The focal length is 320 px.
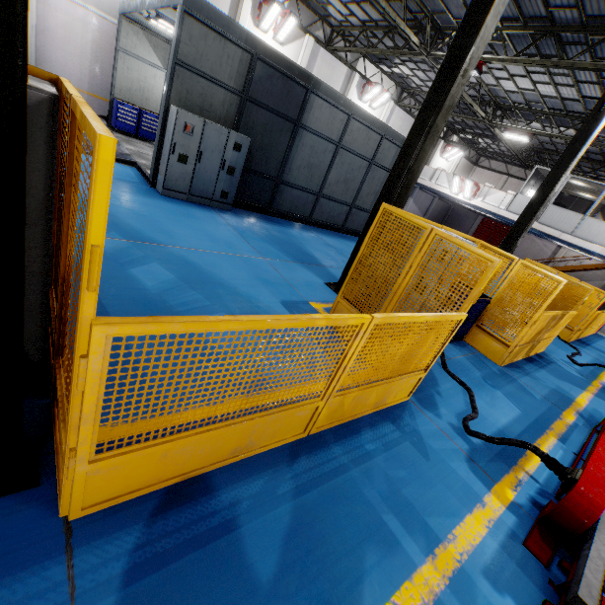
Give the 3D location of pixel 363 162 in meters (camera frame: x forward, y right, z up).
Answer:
(12.85, 2.49, 5.68)

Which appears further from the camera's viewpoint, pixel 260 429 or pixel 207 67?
pixel 207 67

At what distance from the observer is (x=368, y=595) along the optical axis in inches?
86.8

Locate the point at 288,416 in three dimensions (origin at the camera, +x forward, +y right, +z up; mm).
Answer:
(2859, -124, -1042)

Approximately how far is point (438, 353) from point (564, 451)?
3.00 metres

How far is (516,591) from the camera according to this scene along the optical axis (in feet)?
8.63

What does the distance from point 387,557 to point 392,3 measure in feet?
62.0

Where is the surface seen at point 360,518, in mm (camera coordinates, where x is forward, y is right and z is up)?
(2686, 502, -1860)

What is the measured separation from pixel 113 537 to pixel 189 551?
477 millimetres

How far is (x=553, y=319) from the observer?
7792 millimetres

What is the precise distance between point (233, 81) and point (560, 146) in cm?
2344

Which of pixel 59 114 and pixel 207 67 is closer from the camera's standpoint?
pixel 59 114

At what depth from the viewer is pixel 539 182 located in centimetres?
2964

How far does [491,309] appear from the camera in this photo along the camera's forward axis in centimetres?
737

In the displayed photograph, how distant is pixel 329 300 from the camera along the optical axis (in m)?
6.73

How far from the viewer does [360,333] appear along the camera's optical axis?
2.69 meters

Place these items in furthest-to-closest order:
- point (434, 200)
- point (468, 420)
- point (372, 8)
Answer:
1. point (434, 200)
2. point (372, 8)
3. point (468, 420)

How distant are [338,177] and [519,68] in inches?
401

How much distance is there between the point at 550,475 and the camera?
426cm

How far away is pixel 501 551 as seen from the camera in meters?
2.92

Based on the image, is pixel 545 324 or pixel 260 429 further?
pixel 545 324

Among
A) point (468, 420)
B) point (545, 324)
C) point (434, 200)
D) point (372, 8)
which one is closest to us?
point (468, 420)

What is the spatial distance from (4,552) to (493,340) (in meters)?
8.29
